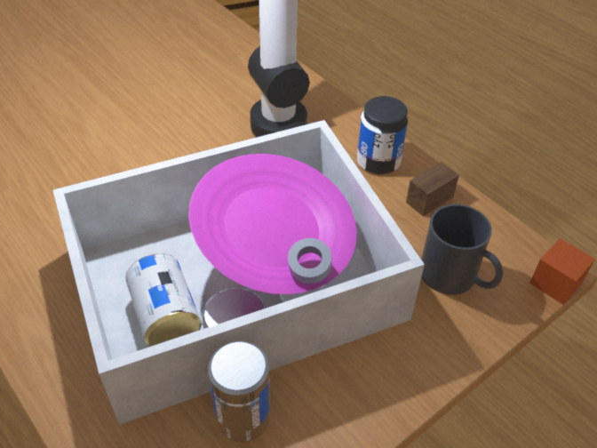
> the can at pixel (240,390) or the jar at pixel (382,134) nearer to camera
The can.
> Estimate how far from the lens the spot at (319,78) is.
1292 mm.
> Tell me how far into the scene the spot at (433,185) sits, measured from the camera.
1031 mm.
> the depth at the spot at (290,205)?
942 mm.
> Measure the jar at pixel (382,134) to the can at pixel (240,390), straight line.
496 mm.
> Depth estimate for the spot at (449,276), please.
924 mm.
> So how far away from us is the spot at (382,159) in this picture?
1085 mm.
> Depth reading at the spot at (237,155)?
983 mm.
